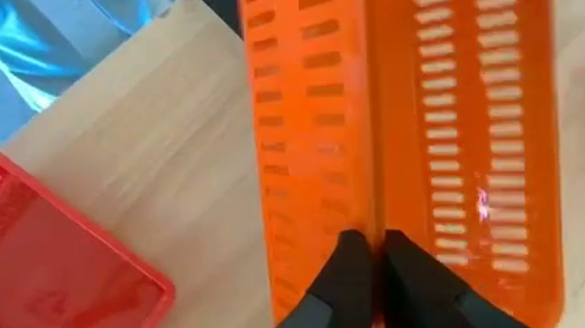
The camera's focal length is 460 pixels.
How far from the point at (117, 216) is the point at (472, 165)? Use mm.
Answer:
213 millimeters
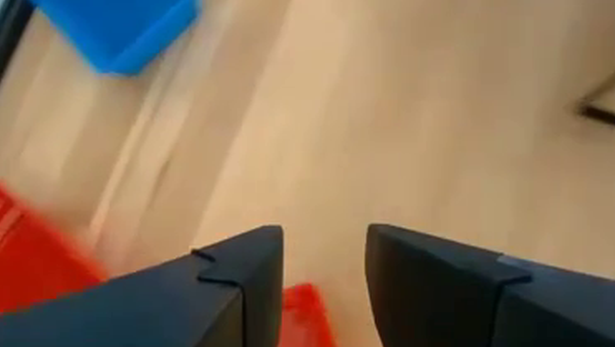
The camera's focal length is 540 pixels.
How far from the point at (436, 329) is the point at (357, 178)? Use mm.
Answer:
371 millimeters
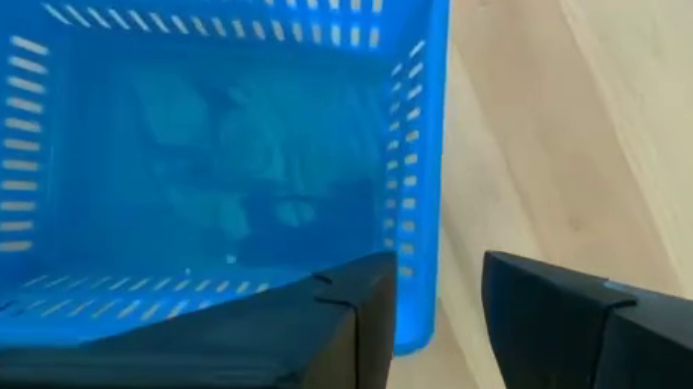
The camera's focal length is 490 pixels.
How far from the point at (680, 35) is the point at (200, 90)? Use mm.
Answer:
192 millimeters
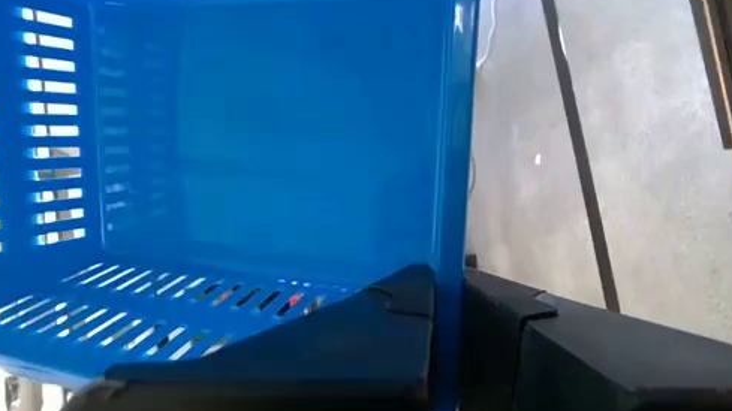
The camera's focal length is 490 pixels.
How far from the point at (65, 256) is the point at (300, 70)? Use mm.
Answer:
130 millimeters
